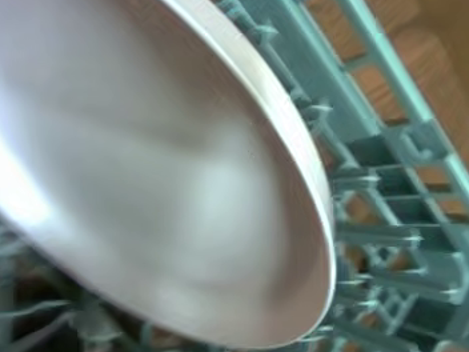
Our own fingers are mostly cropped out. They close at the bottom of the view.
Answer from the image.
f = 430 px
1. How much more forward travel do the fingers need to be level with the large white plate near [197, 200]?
8 centimeters.
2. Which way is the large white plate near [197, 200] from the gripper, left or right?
Left.
